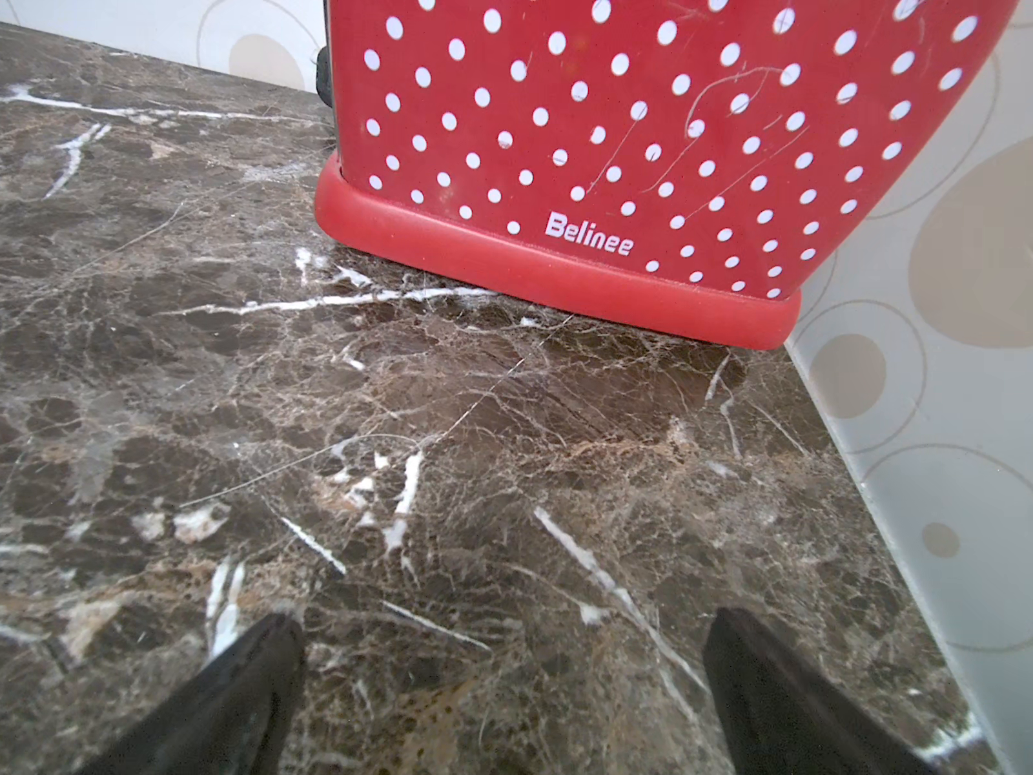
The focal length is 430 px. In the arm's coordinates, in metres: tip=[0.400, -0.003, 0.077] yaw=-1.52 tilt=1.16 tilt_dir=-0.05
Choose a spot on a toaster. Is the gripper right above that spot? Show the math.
Toaster: pixel (627, 134)
Going straight down, the gripper lands at: (464, 676)
Error right in the picture: about 0.038 m
Error up in the picture: about 0.164 m
Picture right, in the arm's axes = (cos(yaw), sin(yaw)) = (cos(-1.52), sin(-1.52)) = (0.051, -0.999)
Picture up, in the arm's axes = (-sin(yaw), cos(yaw)) = (0.999, 0.051)
Move = error right * picture right + error up * picture up = 0.038 * (0.051, -0.999) + 0.164 * (0.999, 0.051) = (0.166, -0.030) m
Target = tip + move = (0.400, -0.003) + (0.166, -0.030) = (0.566, -0.033) m
Length of the move = sqrt(0.166^2 + (-0.030)^2) = 0.169 m
Lined up (within 0.02 m)? 0.169 >= 0.02, so no
